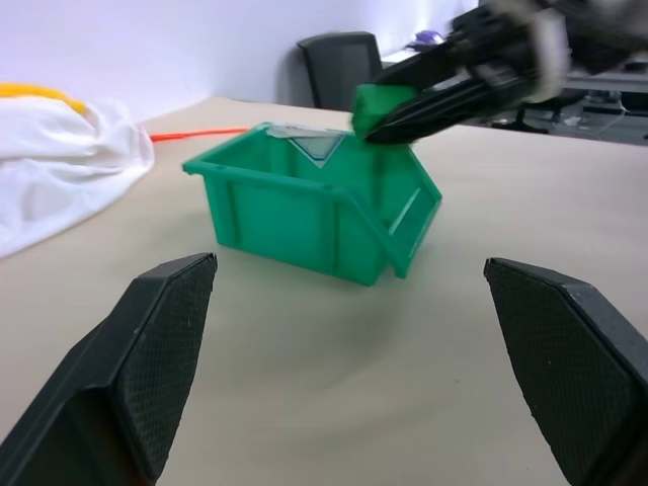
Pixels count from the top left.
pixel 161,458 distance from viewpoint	7 centimetres.
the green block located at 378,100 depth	26 centimetres.
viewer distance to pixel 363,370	23 centimetres.
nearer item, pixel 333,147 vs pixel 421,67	Pixel 421,67.
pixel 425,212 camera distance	33 centimetres.
